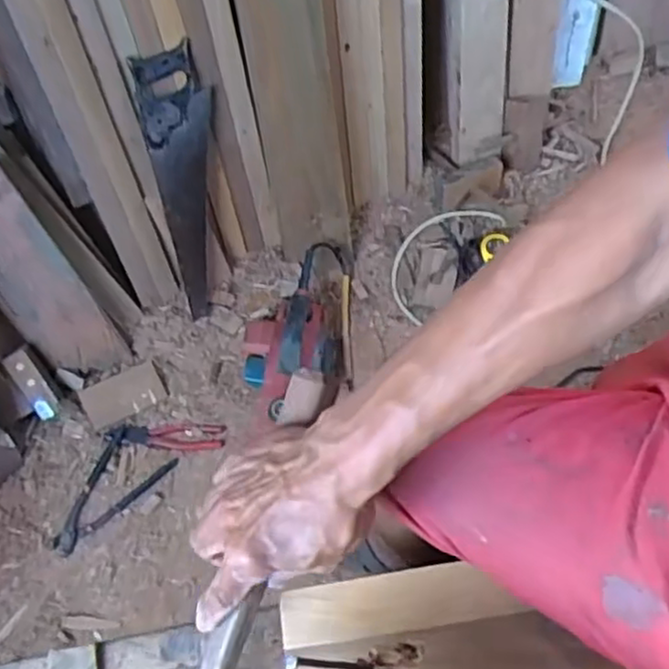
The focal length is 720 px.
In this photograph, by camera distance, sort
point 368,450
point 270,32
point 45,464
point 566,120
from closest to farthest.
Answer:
point 368,450 < point 270,32 < point 45,464 < point 566,120

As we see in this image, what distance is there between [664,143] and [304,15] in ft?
2.71

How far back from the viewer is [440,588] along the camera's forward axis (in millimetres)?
502

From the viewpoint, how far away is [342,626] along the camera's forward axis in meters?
0.49

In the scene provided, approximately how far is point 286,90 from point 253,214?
0.24 m

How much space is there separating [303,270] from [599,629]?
2.979ft

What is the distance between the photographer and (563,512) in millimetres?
445

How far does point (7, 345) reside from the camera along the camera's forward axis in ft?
3.77

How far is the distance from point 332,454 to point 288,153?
82.9 centimetres

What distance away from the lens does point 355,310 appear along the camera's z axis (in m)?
1.29

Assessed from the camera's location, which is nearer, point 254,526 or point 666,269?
point 666,269

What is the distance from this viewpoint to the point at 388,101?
1253 millimetres

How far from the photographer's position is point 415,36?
117.7cm

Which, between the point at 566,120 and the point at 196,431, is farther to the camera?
the point at 566,120

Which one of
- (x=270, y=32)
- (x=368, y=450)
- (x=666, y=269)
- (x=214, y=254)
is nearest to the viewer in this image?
(x=666, y=269)

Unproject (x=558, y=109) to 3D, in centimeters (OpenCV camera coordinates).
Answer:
(45.6, -45.7, 145.6)

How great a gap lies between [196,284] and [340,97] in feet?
1.32

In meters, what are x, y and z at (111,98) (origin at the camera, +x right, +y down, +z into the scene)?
(-0.318, -0.337, 1.022)

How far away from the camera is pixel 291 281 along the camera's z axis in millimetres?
1327

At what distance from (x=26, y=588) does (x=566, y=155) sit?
1209 mm

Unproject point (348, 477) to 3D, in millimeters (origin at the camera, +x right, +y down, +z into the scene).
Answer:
(8, 83, 418)

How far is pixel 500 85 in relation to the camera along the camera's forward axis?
1.34 m

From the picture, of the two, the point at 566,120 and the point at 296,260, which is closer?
the point at 296,260
